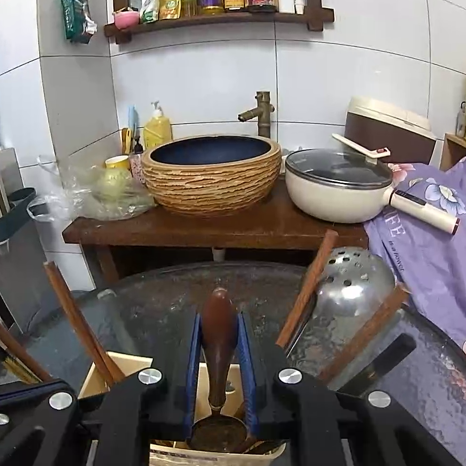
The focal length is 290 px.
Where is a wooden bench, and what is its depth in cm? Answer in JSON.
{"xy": [218, 226], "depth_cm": 70.5}
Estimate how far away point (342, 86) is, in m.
0.86
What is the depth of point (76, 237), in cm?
75.2
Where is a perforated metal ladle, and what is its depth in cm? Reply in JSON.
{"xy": [354, 288], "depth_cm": 17.3}
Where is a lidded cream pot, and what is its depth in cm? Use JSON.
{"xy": [337, 183], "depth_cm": 60.0}
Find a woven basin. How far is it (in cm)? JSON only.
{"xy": [213, 178], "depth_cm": 65.1}
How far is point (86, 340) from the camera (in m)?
0.19
